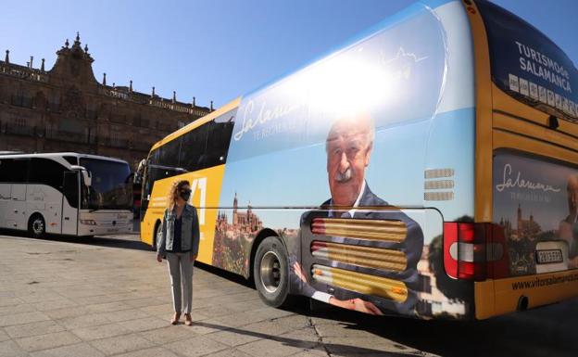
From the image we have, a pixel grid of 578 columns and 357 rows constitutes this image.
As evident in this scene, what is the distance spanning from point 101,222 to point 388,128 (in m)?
14.2

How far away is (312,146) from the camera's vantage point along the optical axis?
18.2ft

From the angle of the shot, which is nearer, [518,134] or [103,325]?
[518,134]

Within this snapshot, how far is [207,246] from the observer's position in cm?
838

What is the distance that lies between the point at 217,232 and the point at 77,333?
3340mm

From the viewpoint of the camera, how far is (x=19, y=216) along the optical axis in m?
17.3

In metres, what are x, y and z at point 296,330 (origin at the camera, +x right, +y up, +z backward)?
(0.10, -1.84, -5.29)

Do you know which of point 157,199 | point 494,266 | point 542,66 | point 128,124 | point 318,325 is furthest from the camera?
point 128,124

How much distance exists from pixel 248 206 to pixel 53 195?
1227 centimetres

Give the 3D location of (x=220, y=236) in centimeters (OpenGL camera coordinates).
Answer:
(-122, -105, -784)

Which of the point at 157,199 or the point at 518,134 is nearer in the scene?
the point at 518,134

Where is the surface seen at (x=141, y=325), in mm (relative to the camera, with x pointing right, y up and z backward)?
(-1779, -1774, -5266)

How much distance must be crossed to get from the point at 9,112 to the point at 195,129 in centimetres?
5180

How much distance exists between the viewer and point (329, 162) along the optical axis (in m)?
5.18

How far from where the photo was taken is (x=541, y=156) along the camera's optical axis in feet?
14.4

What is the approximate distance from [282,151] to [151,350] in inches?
121

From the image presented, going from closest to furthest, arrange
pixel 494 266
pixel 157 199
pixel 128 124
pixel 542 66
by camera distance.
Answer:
pixel 494 266, pixel 542 66, pixel 157 199, pixel 128 124

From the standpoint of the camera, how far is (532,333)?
564cm

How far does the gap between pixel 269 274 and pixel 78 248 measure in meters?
9.89

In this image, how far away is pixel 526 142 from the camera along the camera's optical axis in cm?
421

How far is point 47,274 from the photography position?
8.68 metres

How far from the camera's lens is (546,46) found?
486 cm

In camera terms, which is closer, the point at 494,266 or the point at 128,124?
the point at 494,266
